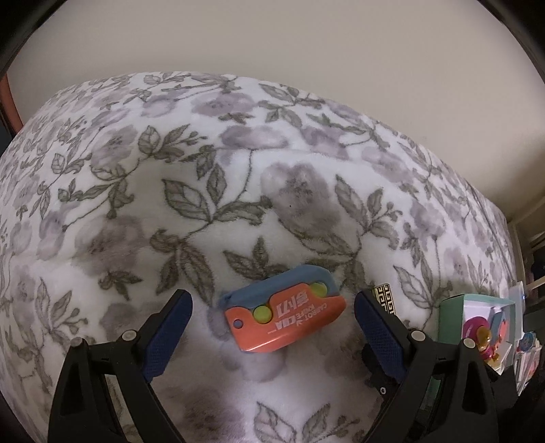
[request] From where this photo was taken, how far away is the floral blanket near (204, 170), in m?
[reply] Approx. 0.166 m
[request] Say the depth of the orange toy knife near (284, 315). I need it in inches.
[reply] Approx. 4.3 in
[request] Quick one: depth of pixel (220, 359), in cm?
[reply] Approx. 11.1 cm
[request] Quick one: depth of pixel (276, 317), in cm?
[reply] Approx. 10.9 cm
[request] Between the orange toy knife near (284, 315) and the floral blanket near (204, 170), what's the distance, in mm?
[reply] Approx. 130 mm
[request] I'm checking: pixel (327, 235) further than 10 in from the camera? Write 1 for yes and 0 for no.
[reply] 0
